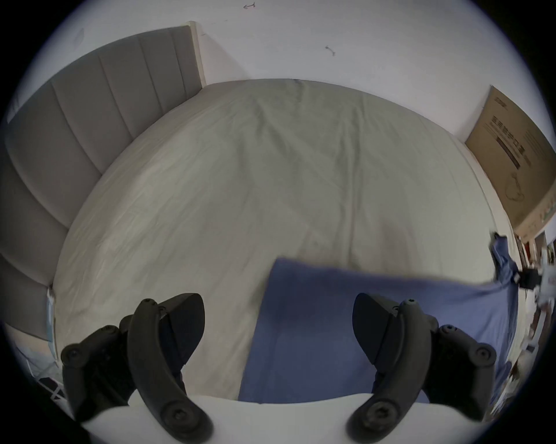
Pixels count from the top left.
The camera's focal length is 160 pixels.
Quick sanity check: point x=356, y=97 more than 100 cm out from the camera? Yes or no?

no

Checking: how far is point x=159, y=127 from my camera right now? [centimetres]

About 32.5 cm.

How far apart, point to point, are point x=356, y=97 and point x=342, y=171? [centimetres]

My estimate is 46.8 cm.

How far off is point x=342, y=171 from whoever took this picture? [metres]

Approximately 0.213 m.

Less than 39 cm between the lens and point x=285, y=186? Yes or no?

yes

